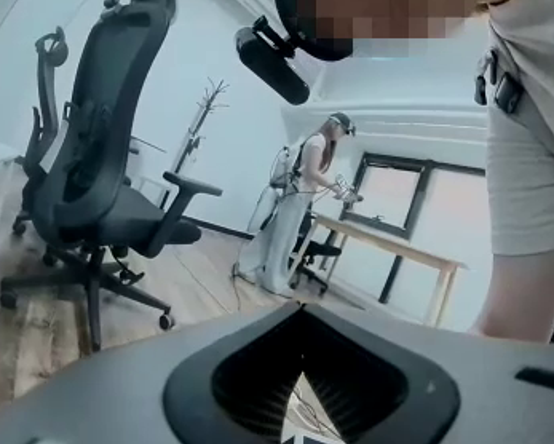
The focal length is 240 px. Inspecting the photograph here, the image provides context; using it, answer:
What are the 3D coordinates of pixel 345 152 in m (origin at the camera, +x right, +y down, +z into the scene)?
(0.963, -0.971, 3.215)

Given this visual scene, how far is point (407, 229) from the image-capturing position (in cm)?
255.5

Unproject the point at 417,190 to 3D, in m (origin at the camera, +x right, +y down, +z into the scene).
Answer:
(1.642, -0.329, 2.542)

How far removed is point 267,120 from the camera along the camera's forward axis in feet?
10.90

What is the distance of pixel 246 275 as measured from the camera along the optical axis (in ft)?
6.69

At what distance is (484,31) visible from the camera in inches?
64.43

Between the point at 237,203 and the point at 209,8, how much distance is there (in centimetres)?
259.3

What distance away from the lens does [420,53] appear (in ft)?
7.90

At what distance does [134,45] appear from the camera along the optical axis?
0.52 m

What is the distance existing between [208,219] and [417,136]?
2784 mm

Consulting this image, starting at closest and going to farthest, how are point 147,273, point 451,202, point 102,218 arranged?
point 102,218 < point 147,273 < point 451,202

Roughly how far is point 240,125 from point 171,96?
972mm

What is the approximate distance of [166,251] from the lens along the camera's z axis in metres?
1.89

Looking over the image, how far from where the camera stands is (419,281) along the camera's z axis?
2356 millimetres

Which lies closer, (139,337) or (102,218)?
(102,218)

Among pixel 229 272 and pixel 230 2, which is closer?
pixel 229 272

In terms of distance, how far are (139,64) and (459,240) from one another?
9.374ft

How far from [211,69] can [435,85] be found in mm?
2754

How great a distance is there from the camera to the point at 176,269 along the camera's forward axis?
1654 millimetres

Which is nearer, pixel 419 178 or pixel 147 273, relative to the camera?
pixel 147 273

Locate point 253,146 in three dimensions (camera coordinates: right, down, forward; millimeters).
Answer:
(-352, -1059, 3298)

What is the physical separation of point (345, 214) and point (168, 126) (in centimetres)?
248.0

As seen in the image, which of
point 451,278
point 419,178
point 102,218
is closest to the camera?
point 102,218
